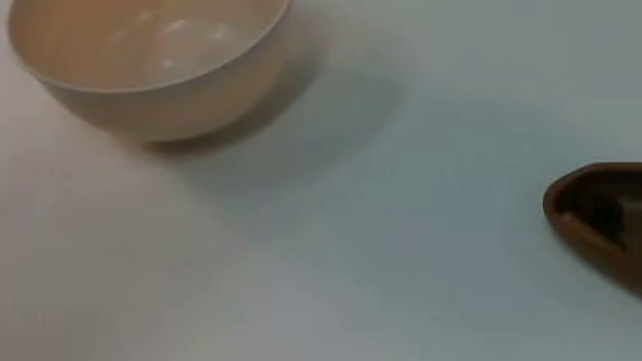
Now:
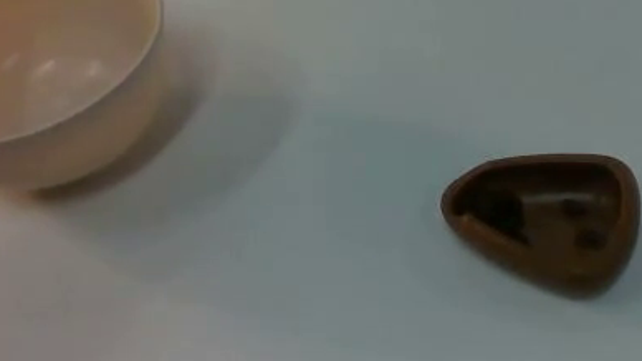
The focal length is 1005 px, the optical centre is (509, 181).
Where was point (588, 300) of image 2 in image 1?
out of view
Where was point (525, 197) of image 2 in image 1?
[626, 203]
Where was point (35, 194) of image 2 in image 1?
[155, 146]
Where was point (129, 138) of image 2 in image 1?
[250, 102]
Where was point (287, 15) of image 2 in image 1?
[406, 1]
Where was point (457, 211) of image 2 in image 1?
[558, 209]
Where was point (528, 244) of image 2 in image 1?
[626, 249]
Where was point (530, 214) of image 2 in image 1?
[630, 220]
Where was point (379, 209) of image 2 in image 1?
[480, 198]
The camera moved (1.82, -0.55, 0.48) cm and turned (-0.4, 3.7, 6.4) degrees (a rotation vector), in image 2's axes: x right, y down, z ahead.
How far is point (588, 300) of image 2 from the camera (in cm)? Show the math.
Match in image 1: out of view, so can't triangulate
Estimated depth ~ 46.4 cm
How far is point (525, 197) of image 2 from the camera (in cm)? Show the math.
Match in image 1: (626, 203)
Lens distortion: small
Corrected for the turn = (626, 203) rotated by (0.4, -3.7, -6.4) degrees = (562, 186)
Disparity in x = 562 - 525 = 37 px
Pixels from centre = 562 - 509 = 53 px
Depth = (focal length * move right - pixels from centre * move ahead) / disparity = (1005 * 1.82 - 53 * 0.48) / 37 = (1829.1 - 25.44) / 37 = 1803.66 / 37 = 48.7 cm
